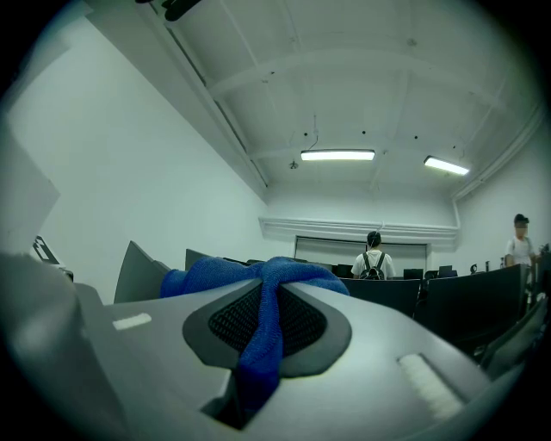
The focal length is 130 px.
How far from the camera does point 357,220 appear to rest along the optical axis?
270.4 centimetres

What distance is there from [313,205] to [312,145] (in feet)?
4.742

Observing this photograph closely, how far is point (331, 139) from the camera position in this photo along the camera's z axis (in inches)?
87.28

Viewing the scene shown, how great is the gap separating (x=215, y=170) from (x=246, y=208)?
3.460 feet

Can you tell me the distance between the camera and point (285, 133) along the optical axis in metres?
2.328

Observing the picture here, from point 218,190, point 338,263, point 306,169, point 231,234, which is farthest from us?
point 306,169

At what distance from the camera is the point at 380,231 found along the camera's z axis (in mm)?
2339

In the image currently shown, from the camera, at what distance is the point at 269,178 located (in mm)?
3774

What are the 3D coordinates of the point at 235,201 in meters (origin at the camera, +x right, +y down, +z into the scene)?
(-0.725, -0.276, 2.323)

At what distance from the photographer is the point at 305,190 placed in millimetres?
3387

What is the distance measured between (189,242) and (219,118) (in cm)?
213.9

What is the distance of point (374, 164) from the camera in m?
2.317

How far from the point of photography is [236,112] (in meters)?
2.038

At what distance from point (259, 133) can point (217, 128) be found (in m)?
0.852

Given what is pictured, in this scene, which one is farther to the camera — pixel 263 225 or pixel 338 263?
pixel 263 225

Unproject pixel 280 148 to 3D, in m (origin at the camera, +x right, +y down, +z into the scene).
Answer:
(0.109, -1.392, 2.503)

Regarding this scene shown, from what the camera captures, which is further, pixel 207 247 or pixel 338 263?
pixel 338 263
